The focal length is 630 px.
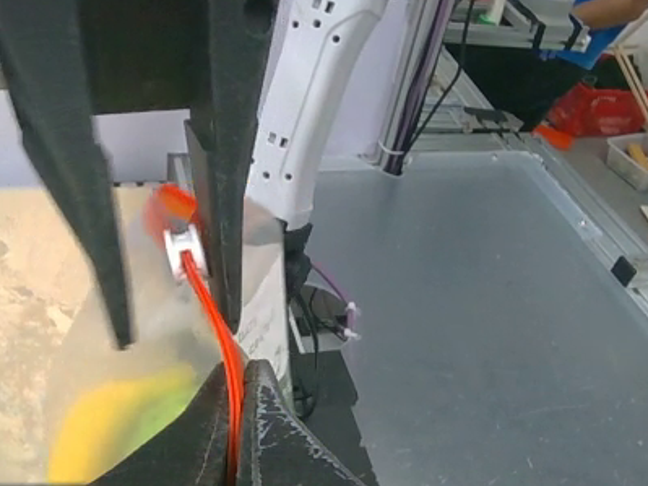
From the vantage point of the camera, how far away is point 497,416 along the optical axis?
601 mm

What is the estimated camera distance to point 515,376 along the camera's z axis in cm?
64.4

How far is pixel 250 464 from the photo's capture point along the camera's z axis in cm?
8.3

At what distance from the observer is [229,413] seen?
0.106 meters

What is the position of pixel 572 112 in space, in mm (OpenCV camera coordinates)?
(1075, -562, 2841)

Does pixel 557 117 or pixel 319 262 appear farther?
pixel 557 117

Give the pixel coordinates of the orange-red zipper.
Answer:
[234, 377]

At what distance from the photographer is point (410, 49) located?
31.10 inches

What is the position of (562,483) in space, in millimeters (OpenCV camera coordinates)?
(208, 210, 558)

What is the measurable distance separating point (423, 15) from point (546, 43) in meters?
0.697

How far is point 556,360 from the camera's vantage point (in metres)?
0.674

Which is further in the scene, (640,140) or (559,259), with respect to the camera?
(640,140)

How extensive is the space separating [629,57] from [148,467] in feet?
10.657

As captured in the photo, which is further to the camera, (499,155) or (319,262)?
(499,155)

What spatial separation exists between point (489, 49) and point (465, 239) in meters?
0.667

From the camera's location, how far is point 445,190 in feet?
2.898

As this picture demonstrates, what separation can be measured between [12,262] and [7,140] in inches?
6.85

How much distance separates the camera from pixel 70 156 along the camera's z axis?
0.460 feet
